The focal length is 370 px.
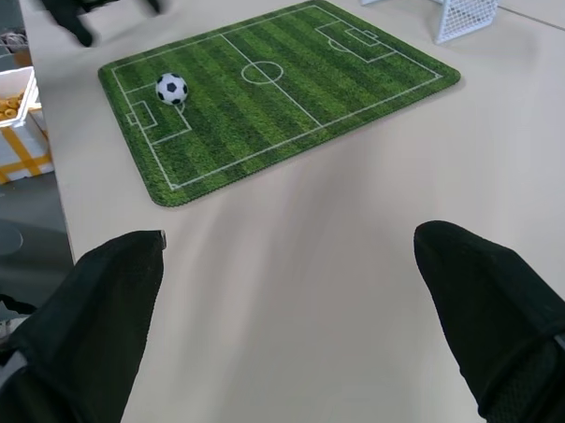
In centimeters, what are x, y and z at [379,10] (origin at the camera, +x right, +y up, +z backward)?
(9.3, 19.3, -35.3)

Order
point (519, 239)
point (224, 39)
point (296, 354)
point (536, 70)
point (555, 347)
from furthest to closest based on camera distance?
1. point (224, 39)
2. point (536, 70)
3. point (519, 239)
4. point (296, 354)
5. point (555, 347)

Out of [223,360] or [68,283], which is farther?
[223,360]

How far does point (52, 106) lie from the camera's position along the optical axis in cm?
29.0

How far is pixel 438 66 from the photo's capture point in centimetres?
27.6

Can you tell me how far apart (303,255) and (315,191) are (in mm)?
43

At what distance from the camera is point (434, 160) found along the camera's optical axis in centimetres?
21.3

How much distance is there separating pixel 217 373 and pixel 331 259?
0.071 m

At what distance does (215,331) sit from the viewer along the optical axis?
0.158 meters

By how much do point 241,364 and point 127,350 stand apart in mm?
79

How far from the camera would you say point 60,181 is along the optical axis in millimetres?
230

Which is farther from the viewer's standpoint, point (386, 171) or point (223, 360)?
point (386, 171)

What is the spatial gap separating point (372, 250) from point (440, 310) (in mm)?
84

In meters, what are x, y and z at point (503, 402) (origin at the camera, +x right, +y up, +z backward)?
(0.041, -0.035, -0.068)

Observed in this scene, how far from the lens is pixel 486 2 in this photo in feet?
1.012

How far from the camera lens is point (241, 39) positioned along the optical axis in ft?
1.092

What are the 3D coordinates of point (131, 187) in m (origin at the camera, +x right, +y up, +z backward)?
(-0.091, 0.015, -0.221)

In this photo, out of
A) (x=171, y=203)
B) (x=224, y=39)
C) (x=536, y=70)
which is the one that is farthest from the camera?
(x=224, y=39)

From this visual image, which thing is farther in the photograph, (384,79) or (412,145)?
(384,79)

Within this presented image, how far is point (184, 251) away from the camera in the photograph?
0.186 metres

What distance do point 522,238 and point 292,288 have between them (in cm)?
11.0

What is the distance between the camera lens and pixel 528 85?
252mm

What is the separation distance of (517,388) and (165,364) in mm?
128
